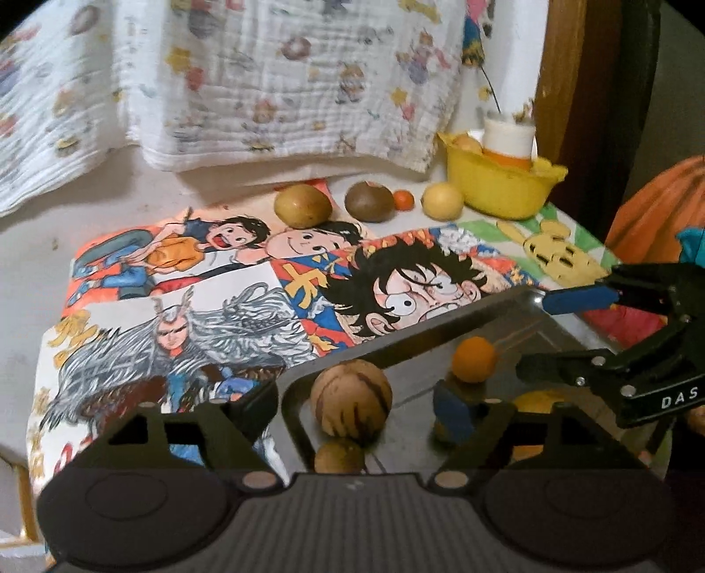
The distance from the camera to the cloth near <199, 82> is 25 centimetres.
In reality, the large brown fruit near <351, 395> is 5 centimetres wide.
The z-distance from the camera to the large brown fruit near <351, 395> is 18 centimetres.
